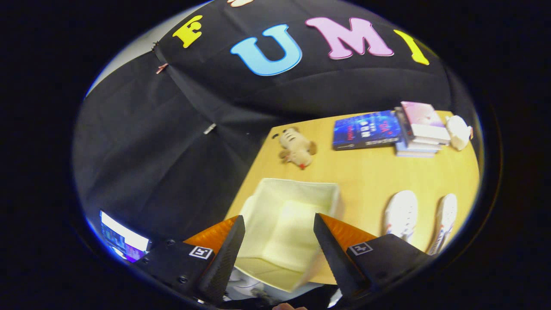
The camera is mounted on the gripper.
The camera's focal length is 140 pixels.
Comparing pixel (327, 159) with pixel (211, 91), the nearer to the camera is pixel (327, 159).
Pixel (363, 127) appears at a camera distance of 18 inches.
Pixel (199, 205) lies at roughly 30 inches from the camera.
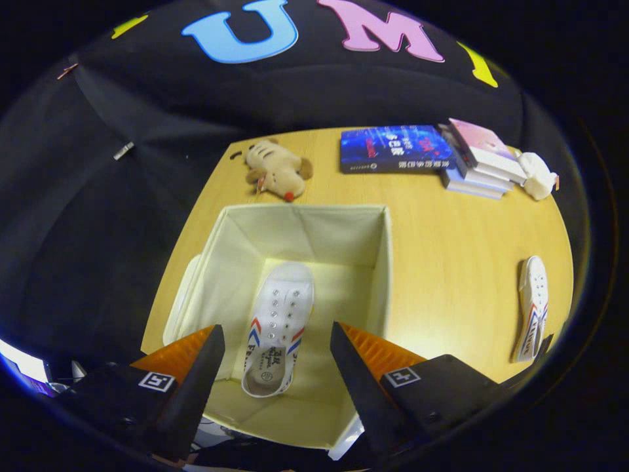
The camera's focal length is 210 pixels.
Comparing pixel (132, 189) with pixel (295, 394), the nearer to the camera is pixel (295, 394).
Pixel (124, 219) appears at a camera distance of 23 inches.
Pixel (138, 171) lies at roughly 25 inches from the camera.
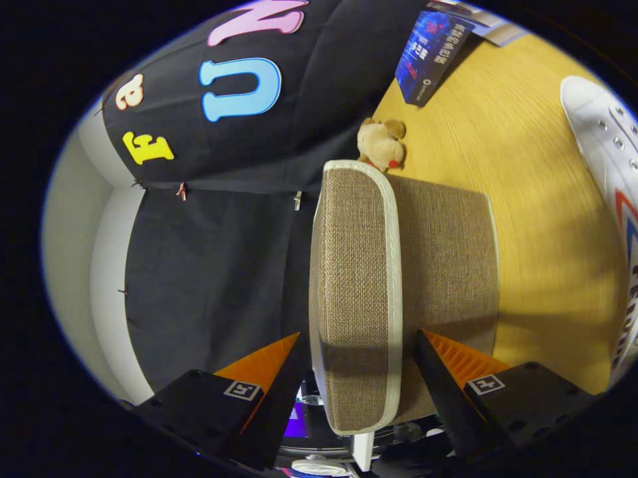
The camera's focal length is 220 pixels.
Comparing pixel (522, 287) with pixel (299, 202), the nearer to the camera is pixel (522, 287).
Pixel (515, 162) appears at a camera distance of 6 inches.
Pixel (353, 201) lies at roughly 6 inches from the camera.
